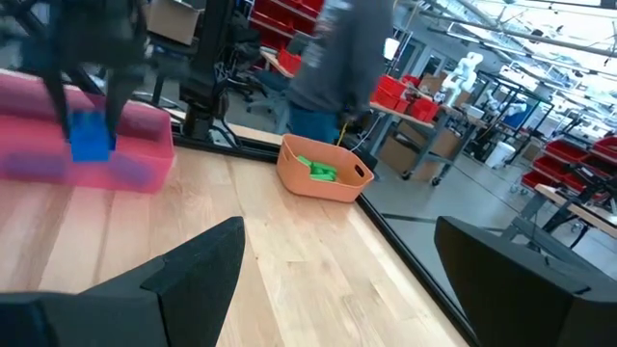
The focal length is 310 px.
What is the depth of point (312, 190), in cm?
64.2
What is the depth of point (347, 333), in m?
0.39
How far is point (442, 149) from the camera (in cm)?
364.5
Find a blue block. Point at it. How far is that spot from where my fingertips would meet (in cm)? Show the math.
Where the fingertips would meet: at (340, 227), depth ≈ 10.9 cm
Blue block: at (89, 138), depth ≈ 33.1 cm
Forward = object depth - fingertip depth = 33.1 - 10.9 = 22.2 cm
Right of the fingertips ≈ -24.8 cm
Down from the fingertips ≈ -5.8 cm
Distance = √(forward² + right² + down²) = √(22.2² + (-24.8)² + (-5.8)²) = 33.8 cm
